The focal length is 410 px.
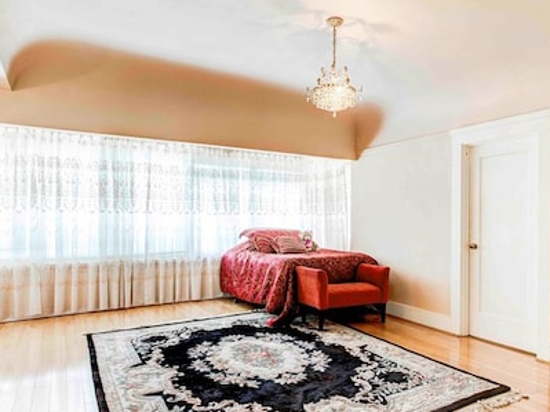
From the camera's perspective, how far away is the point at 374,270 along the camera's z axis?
4.57m

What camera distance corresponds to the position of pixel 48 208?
484 centimetres

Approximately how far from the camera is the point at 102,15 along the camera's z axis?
3.29m

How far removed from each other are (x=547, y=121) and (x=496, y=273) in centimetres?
147

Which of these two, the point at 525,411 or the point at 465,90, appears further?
the point at 465,90

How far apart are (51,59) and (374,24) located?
3.06 m

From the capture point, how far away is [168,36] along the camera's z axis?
11.8 feet

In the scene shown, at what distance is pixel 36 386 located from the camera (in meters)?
2.92

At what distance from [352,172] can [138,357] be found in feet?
12.0

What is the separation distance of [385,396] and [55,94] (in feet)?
13.6

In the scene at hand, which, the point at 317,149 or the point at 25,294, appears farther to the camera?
the point at 317,149

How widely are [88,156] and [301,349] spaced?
332cm

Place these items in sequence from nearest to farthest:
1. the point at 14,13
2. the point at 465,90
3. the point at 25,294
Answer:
the point at 14,13
the point at 465,90
the point at 25,294

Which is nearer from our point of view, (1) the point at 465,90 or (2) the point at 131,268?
(1) the point at 465,90

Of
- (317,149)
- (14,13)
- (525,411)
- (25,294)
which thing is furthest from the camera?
(317,149)

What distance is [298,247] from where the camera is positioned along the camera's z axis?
5.23 meters

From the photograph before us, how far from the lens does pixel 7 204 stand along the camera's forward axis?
4.65 metres

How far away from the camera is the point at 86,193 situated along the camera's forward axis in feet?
16.5

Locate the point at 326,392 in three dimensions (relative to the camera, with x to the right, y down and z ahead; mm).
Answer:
(343, 1223, 2690)

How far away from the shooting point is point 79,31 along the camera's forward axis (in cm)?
363

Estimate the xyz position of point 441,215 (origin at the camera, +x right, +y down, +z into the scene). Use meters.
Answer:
(1.80, 0.11, 4.32)

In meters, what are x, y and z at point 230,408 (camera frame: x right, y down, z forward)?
(-0.25, 1.21, 2.50)

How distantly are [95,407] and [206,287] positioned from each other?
3.08 metres
